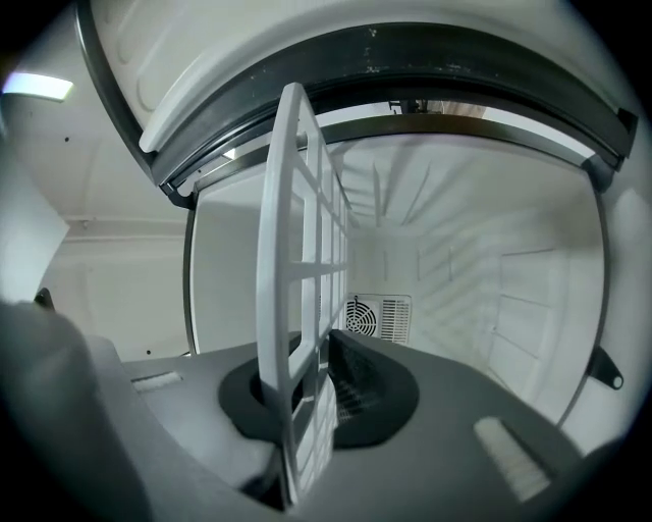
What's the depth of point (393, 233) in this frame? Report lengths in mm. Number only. 252
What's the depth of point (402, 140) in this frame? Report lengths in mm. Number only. 78
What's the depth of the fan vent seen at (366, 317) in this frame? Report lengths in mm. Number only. 267
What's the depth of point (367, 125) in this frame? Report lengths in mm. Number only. 78
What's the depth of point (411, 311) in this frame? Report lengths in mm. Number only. 247
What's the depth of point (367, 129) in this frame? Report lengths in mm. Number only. 79
